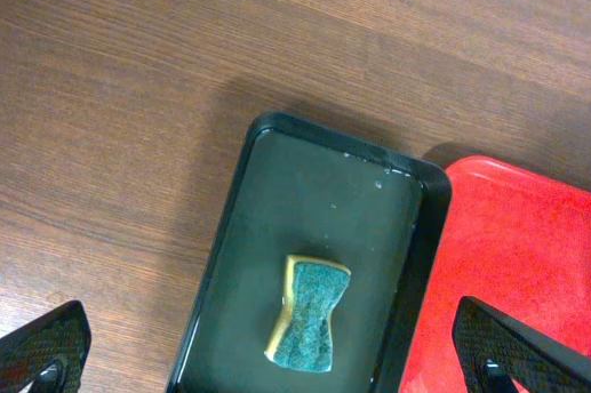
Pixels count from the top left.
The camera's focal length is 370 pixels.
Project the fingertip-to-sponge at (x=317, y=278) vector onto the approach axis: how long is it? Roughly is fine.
18 centimeters ahead.
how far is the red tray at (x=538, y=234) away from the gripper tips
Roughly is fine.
39 centimeters away.
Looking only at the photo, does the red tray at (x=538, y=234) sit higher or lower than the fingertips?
In the photo, the red tray at (x=538, y=234) appears higher than the fingertips.
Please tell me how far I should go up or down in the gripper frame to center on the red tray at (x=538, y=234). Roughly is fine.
Shift 14 centimeters down.
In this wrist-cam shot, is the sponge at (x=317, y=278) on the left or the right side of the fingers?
My answer: right.
